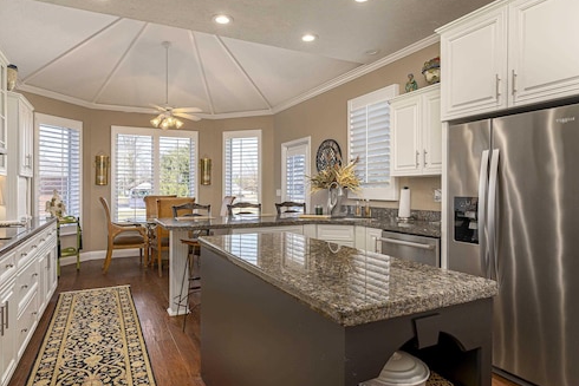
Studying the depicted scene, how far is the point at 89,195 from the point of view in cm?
635

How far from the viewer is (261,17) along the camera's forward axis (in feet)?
11.1

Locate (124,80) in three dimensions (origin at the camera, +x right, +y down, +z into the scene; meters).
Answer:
(-2.58, -1.75, 5.98)

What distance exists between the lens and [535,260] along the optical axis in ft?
7.29

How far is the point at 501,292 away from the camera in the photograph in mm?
2374

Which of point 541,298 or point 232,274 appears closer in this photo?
point 232,274

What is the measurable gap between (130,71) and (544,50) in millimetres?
5286

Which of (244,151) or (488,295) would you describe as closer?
(488,295)

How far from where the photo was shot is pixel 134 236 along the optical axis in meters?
5.96

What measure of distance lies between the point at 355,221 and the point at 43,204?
4.63 metres

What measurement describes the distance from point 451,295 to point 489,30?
2225 mm

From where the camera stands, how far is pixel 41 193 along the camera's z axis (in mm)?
5577

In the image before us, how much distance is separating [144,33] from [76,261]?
12.2ft

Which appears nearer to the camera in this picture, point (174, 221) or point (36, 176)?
point (174, 221)

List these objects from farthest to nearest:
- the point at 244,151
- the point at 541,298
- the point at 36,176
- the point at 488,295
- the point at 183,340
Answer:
the point at 244,151 > the point at 36,176 > the point at 183,340 > the point at 541,298 > the point at 488,295

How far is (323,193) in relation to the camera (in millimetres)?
5585

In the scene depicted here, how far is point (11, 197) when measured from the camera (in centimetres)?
368

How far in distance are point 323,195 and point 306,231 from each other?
156 cm

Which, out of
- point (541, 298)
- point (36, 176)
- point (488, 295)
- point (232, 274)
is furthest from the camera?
point (36, 176)

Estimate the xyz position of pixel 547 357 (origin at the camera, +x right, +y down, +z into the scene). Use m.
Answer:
(1.48, 0.95, 2.16)

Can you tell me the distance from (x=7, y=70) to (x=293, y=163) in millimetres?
4005

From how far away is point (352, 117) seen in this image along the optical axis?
199 inches

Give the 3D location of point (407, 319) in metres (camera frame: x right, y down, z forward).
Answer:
(0.33, 0.35, 1.04)
